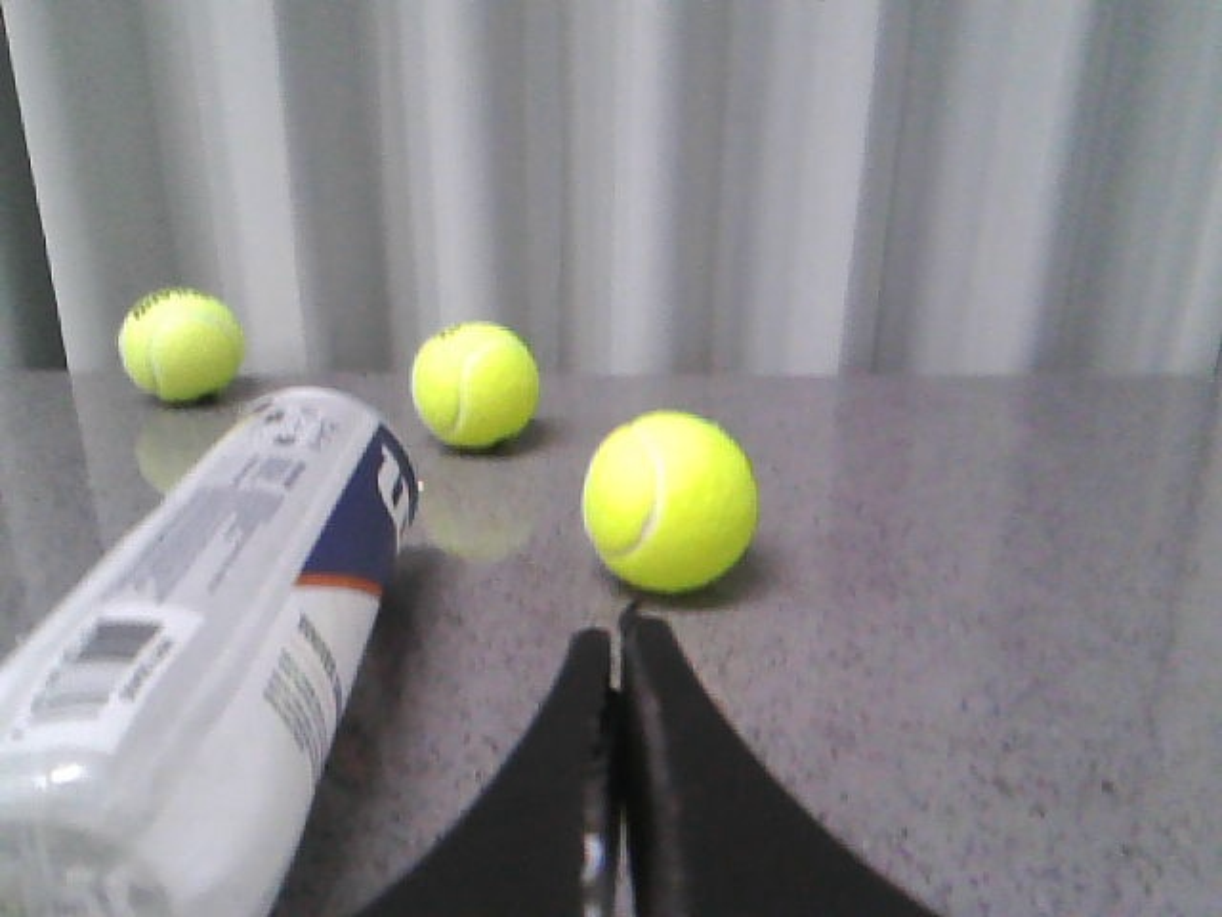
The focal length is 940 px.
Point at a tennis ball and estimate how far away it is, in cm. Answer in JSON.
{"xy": [669, 495], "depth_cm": 33.0}
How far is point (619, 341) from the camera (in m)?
0.67
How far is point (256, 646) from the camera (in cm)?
21.1
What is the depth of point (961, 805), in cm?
25.5
